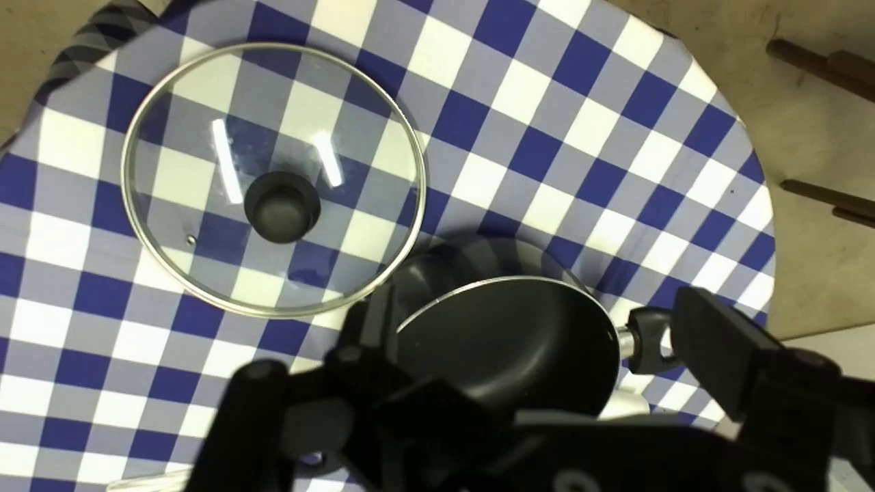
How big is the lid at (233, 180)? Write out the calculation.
True size ≈ 24.6 cm
Opposite edges: (122, 180), (424, 180)
Apparent size = 424 − 122 = 302 px
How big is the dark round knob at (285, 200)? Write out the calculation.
True size ≈ 5.8 cm
Opposite edges: (256, 231), (306, 180)
Apparent size = √((306 − 256)² + (231 − 180)²) = 71 px
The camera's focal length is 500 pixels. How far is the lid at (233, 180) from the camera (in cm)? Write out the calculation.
Distance = focal length × true size ÷ apparent size = 500 × 24.6 ÷ 302 = 40.7 cm
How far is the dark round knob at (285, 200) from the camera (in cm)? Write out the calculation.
Distance = focal length × true size ÷ apparent size = 500 × 5.8 ÷ 71 = 40.8 cm
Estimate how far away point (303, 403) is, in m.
0.107
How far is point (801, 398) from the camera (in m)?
0.095
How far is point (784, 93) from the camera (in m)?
1.382
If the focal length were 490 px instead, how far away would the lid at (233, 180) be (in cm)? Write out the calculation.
Distance = focal length × true size ÷ apparent size = 490 × 24.6 ÷ 302 = 39.9 cm
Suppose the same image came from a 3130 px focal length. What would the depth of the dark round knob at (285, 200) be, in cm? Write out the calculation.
Distance = focal length × true size ÷ apparent size = 3130 × 5.8 ÷ 71 = 255.7 cm
